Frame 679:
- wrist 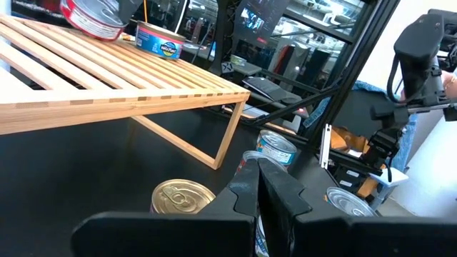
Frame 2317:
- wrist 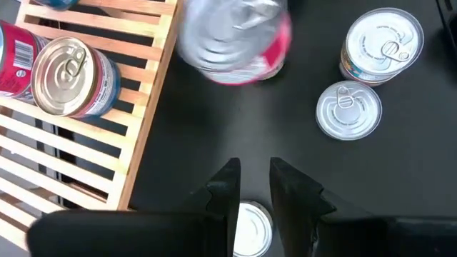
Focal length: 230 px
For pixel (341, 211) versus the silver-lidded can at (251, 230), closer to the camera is pixel (341, 211).
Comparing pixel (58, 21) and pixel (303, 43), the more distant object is pixel (303, 43).
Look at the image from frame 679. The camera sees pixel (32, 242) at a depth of 22cm.
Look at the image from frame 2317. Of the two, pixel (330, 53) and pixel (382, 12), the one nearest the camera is pixel (382, 12).
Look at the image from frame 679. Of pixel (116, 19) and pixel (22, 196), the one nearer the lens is pixel (22, 196).
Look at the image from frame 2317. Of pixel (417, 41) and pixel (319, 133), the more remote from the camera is pixel (319, 133).
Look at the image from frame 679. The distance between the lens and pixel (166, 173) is 39cm.
